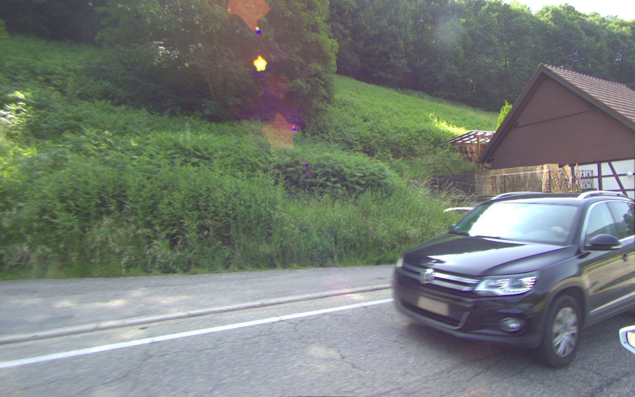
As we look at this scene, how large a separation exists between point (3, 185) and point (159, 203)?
10.0ft

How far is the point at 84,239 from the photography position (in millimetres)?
6650

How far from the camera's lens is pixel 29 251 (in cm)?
622

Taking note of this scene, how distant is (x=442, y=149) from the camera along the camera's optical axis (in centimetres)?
2136

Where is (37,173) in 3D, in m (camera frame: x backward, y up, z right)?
(-7.84, 0.64, -6.79)

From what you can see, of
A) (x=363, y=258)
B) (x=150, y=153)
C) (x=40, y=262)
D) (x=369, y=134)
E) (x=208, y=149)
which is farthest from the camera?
(x=369, y=134)

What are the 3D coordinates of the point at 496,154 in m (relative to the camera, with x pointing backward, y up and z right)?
(-19.27, 2.64, 10.46)

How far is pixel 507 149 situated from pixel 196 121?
55.1 ft

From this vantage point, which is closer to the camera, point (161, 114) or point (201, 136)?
point (201, 136)

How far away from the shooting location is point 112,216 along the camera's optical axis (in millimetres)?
6952

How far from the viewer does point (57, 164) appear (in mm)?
8550

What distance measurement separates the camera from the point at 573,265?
10.7 feet

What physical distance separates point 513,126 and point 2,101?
78.2 ft

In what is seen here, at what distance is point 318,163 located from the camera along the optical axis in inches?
439

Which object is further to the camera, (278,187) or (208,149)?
(208,149)

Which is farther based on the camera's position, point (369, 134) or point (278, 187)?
point (369, 134)

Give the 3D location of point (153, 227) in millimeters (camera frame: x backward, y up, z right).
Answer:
(-7307, -570, -3730)

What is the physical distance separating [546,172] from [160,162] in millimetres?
14626

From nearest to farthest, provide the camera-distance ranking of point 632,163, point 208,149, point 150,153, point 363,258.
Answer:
point 363,258, point 150,153, point 208,149, point 632,163

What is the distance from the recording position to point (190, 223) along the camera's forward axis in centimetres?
715

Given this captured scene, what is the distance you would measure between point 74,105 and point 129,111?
2692mm

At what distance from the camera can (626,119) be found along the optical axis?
533 inches

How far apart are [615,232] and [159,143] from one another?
11.0 m
